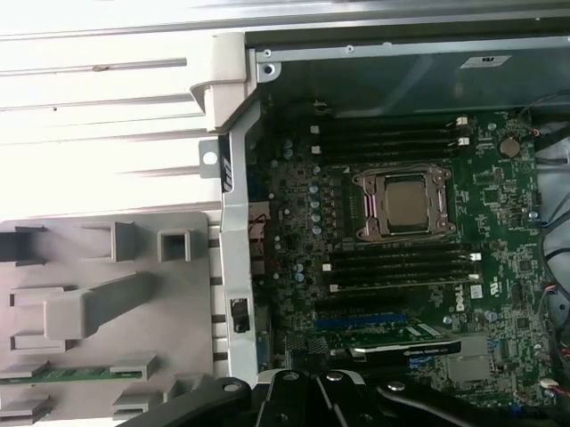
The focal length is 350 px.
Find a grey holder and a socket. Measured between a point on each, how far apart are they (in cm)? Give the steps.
Grey holder: at (90, 267), depth ≈ 36.3 cm
Socket: at (403, 202), depth ≈ 35.4 cm
Difference across the image ≈ 32.7 cm
Depth difference = 36.3 − 35.4 = 0.9 cm
Straight-line distance = √(difference across the image² + depth difference²) = √(32.7² + 0.9²) = 32.7 cm
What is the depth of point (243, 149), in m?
0.224
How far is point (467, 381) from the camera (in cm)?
35.5
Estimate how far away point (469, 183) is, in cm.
36.2
